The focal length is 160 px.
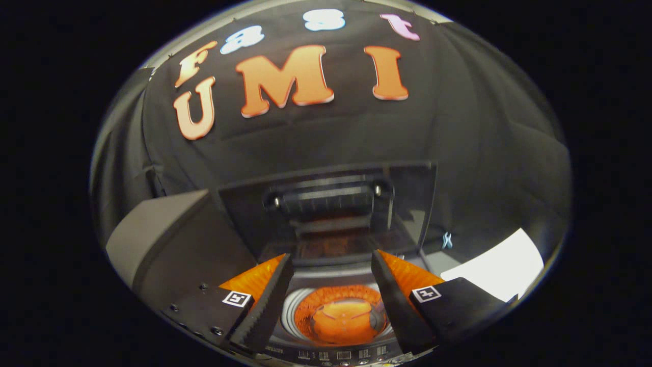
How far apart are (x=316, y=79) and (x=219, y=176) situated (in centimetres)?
65.1

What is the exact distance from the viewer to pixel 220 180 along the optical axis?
0.66 m

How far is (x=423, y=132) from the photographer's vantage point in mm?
599

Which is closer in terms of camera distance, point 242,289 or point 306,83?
point 242,289

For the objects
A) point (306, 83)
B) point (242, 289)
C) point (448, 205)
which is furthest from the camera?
point (448, 205)

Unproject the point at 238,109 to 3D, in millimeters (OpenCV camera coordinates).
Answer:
(-382, -363, 529)

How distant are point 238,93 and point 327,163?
53.1cm

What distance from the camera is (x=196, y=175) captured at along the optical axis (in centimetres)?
64.2

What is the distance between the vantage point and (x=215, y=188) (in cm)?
68.0

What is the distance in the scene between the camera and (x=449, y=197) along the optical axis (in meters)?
0.74

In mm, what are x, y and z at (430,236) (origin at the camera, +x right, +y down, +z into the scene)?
(640, 375, 860)

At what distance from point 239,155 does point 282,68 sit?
0.46 metres

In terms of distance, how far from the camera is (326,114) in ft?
1.87

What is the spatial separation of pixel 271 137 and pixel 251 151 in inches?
4.30

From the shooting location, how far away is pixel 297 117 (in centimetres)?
56.8

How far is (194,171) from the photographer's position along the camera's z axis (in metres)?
0.63

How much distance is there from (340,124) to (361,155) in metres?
0.17

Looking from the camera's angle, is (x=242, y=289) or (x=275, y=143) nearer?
(x=242, y=289)

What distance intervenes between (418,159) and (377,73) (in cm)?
46.9

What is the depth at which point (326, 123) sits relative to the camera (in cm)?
58.5

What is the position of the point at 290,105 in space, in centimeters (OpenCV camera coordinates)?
(-15.4, -35.1, 54.5)

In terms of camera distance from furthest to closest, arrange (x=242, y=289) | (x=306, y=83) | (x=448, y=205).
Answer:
1. (x=448, y=205)
2. (x=306, y=83)
3. (x=242, y=289)
